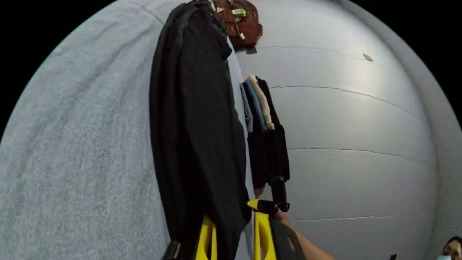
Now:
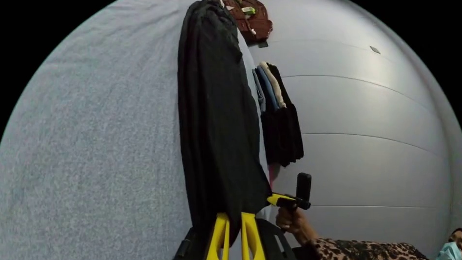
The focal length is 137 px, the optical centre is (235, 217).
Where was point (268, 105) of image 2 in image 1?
[255, 125]
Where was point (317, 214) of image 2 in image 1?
[302, 226]
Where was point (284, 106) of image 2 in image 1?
[272, 127]
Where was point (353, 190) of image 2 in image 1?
[338, 204]
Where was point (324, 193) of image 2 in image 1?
[309, 208]
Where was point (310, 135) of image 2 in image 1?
[296, 151]
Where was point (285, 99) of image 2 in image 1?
[273, 119]
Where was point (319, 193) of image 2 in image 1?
[305, 209]
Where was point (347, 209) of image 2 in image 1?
[332, 222]
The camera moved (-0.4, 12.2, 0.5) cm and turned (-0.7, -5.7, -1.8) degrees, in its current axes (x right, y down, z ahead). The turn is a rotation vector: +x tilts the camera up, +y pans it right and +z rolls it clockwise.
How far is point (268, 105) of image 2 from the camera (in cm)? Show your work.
In image 1: (255, 125)
Lens distortion: too large to triangulate
Estimated depth: about 57.2 cm
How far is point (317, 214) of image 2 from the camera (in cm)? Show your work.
In image 1: (302, 226)
Lens distortion: too large to triangulate
Estimated depth: about 97.4 cm
